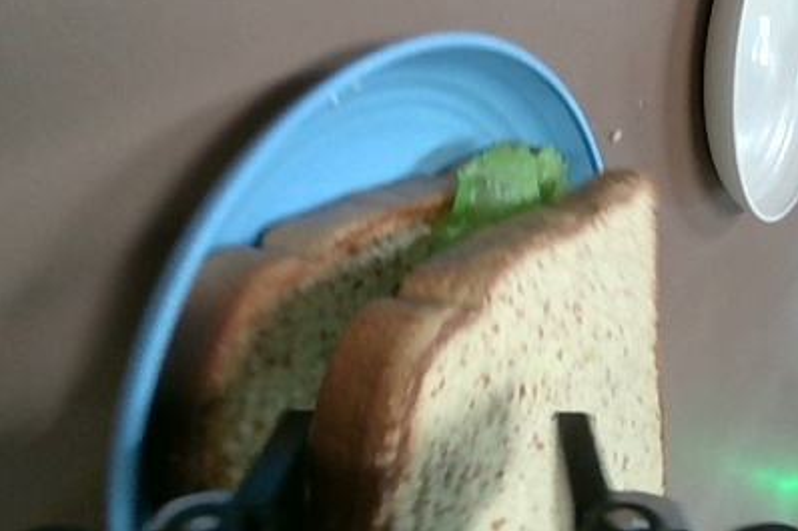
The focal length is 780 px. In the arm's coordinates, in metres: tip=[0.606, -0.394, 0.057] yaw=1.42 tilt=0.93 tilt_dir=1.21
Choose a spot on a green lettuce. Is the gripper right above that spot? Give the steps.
Green lettuce: at (510, 179)
Where the gripper would land: (437, 450)
Gap right in the picture ≈ 0.082 m
Gap up in the picture ≈ 0.034 m
Picture right, in the arm's axes = (cos(yaw), sin(yaw)) = (cos(1.42), sin(1.42)) = (0.150, 0.989)
Picture up, in the arm's axes = (-sin(yaw), cos(yaw)) = (-0.989, 0.150)
Move = gap right × picture right + gap up × picture up = 0.082 × (0.150, 0.989) + 0.034 × (-0.989, 0.150) = (-0.021, 0.086) m
Target = tip + move = (0.606, -0.394) + (-0.021, 0.086) = (0.585, -0.308) m
Distance to move = √((-0.021)² + 0.086²) = 0.089 m
Lined up (within 0.02 m)? 0.089 ≥ 0.02, so no
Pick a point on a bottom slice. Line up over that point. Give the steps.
Bottom slice: at (251, 331)
Where the gripper would land: (437, 450)
Gap right in the picture ≈ -0.016 m
Gap up in the picture ≈ 0.023 m
Picture right, in the arm's axes = (cos(yaw), sin(yaw)) = (cos(1.42), sin(1.42)) = (0.150, 0.989)
Picture up, in the arm's axes = (-sin(yaw), cos(yaw)) = (-0.989, 0.150)
Move = gap right × picture right + gap up × picture up = -0.016 × (0.150, 0.989) + 0.023 × (-0.989, 0.150) = (-0.025, -0.012) m
Target = tip + move = (0.606, -0.394) + (-0.025, -0.012) = (0.581, -0.406) m
Distance to move = √((-0.025)² + (-0.012)²) = 0.028 m
Already lined up (within 0.02 m)? 0.028 ≥ 0.02, so no
